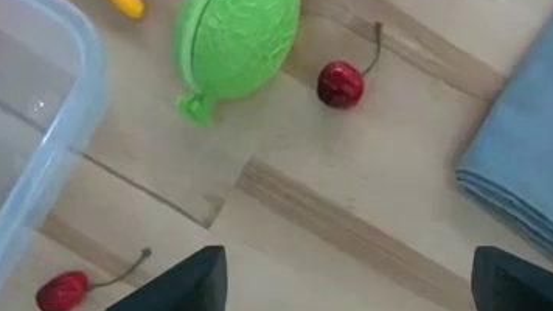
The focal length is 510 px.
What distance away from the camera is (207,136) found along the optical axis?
26.0cm

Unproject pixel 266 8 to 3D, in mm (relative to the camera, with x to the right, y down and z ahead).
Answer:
(-4, -62, 221)

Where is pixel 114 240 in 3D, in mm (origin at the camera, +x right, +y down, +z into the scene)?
(-81, 43, 259)

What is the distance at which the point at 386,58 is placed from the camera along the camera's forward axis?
0.845 ft

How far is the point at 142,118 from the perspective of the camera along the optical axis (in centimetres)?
26.2

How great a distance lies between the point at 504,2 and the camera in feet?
0.840

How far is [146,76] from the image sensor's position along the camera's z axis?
0.865 feet

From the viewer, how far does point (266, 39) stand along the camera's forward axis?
223 millimetres

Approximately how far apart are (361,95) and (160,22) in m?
0.108

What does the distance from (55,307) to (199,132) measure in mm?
107

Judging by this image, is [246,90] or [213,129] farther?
[213,129]

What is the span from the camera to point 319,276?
0.253 metres

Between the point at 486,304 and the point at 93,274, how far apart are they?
0.694ft

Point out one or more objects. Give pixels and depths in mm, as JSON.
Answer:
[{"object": "lime-green fruit", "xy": [236, 11], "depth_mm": 220}]

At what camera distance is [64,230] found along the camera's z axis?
0.261 metres

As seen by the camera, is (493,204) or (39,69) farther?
(39,69)

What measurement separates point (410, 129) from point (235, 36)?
3.91 inches

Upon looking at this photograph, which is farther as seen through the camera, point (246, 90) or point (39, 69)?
point (39, 69)
